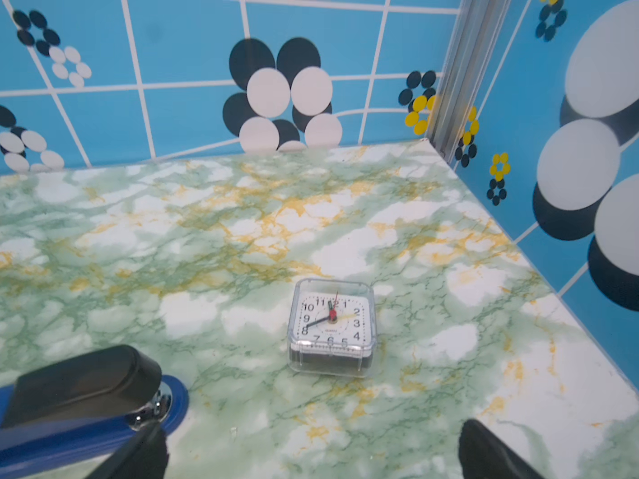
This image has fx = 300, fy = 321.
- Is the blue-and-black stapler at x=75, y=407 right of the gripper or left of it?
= left
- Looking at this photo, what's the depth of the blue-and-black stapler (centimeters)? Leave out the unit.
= 15
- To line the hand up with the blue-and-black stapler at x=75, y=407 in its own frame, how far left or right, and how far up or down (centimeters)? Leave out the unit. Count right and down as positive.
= -11, 4
